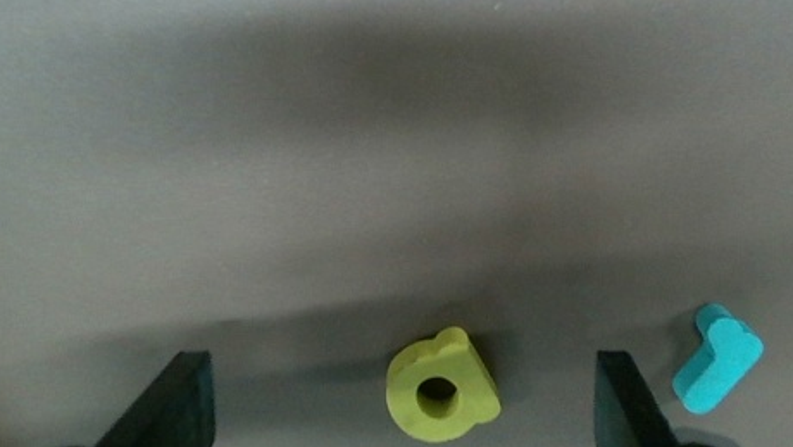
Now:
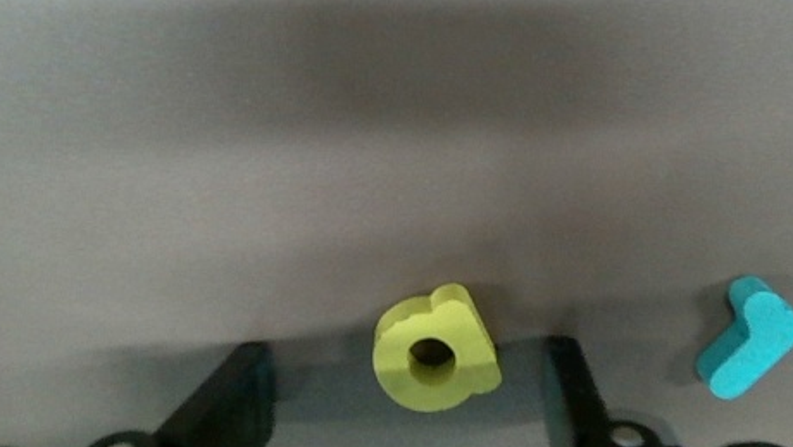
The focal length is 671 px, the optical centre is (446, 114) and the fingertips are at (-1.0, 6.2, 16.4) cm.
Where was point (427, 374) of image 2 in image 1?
[434, 408]
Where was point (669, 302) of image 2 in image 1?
[645, 328]
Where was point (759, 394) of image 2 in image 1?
[726, 408]
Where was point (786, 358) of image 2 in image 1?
[748, 375]
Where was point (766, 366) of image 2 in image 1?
[731, 384]
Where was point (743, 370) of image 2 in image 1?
[712, 387]
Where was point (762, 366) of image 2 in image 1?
[728, 384]
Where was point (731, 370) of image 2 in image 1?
[702, 388]
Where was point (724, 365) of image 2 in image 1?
[696, 383]
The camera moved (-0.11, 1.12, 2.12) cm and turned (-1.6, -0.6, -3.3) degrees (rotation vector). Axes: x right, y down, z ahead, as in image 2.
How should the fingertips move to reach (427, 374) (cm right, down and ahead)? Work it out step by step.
In image 1: (434, 408)
Lens distortion: small, but the point shifts too little to triangulate reliably
Depth by eye ≈ 14.6 cm
Right of the camera = (x - centre x) · depth / focal length = (427 - 446) · 14.6 / 671 = -0.4 cm
Down from the camera = (y - centre y) · depth / focal length = (374 - 114) · 14.6 / 671 = 5.7 cm
Offset = (right, down, depth) - fingertips = (-0.4, 5.7, 14.6) - (-1.0, 6.2, 16.4) = (0.6, -0.5, -1.8) cm
Between the fingers? yes
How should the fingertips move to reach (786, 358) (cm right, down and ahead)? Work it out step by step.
In image 1: (748, 375)
Lens distortion: small
With the camera's turn undone = (748, 375) rotated by (1.6, 0.6, 3.3) degrees = (738, 372)
Shift in x = 738 - 786 = -48 px
Pixels from centre = 738 - 446 = 292 px
Depth = (focal length · move right - pixels from centre · move ahead) / shift = (671 · (-0.11) - 292 · 2.12) / (-48) = (-73.81 - 619.04) / (-48) = -692.85 / (-48) = 14.4 cm
Right of the camera = (x - centre x) · depth / focal length = (786 - 446) · 14.4 / 671 = 7.3 cm
Down from the camera = (y - centre y) · depth / focal length = (358 - 114) · 14.4 / 671 = 5.2 cm
Offset = (right, down, depth) - fingertips = (7.3, 5.2, 14.4) - (-1.0, 6.2, 16.4) = (8.3, -1.0, -2.0) cm
Between the fingers? no
